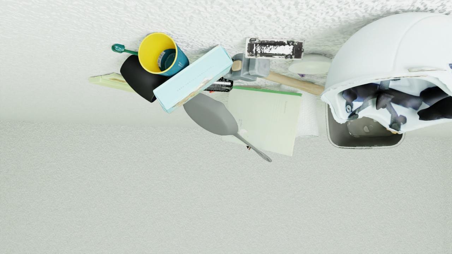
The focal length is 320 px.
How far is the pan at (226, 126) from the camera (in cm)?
95.7
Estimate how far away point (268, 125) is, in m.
0.98
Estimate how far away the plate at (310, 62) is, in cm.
72.6
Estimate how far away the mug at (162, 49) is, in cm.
66.8
